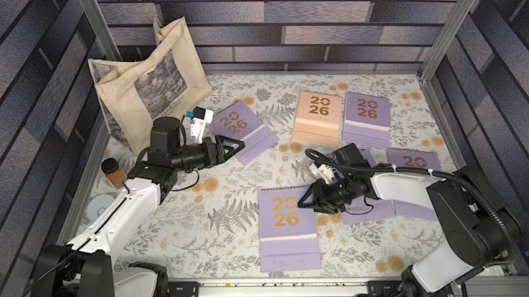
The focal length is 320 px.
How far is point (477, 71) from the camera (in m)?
0.989
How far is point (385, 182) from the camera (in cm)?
64.8
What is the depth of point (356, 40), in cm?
116.8
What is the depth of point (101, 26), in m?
1.077
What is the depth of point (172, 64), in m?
1.010
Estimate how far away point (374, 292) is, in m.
0.761
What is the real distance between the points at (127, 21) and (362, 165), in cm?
88.7
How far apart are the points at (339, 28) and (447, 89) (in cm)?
45.6
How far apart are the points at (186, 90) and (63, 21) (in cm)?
40.5
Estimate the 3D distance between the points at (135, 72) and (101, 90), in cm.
9.6
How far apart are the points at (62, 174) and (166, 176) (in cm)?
47.1
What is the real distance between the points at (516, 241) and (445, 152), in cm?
59.2
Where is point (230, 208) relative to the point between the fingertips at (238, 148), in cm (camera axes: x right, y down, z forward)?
-2.9, 18.6, 9.8
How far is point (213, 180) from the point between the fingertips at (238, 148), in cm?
21.5
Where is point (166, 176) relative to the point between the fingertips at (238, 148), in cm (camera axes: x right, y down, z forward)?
-13.2, 3.2, -17.4
